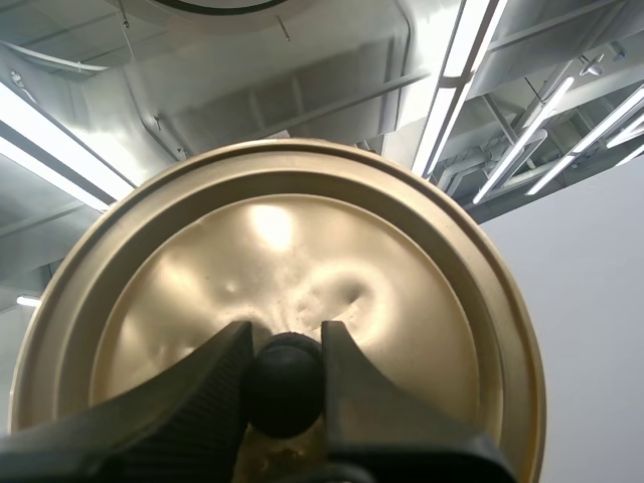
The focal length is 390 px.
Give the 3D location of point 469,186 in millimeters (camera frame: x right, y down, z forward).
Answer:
(1136, -437, 3166)

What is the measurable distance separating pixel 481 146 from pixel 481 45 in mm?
1474

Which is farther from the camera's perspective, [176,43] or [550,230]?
[176,43]

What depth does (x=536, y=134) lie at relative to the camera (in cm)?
247.1

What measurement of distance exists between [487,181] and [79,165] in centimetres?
258.3

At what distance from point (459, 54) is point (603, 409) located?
51.42 inches

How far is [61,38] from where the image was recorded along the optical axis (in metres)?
1.409

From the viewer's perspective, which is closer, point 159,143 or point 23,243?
point 159,143

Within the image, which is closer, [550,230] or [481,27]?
[550,230]

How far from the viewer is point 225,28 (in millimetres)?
1317

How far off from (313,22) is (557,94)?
1.449 meters

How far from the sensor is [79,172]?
4.548 feet

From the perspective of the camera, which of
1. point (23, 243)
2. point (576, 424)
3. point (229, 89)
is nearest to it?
point (576, 424)

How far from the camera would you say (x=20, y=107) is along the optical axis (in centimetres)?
106.9

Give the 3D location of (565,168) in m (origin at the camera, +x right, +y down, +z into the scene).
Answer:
(1.790, -0.547, 2.946)

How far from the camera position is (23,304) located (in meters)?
2.542

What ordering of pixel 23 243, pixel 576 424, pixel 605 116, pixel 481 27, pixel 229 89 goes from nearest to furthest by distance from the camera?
pixel 576 424
pixel 481 27
pixel 229 89
pixel 23 243
pixel 605 116

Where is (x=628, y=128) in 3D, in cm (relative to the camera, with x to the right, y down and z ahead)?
(192.7, -72.4, 249.4)

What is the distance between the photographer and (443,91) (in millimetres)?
1529

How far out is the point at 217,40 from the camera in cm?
134.4

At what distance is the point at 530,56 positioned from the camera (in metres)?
1.665

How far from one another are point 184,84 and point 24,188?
95.8 cm

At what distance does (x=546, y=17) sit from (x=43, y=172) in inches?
75.49
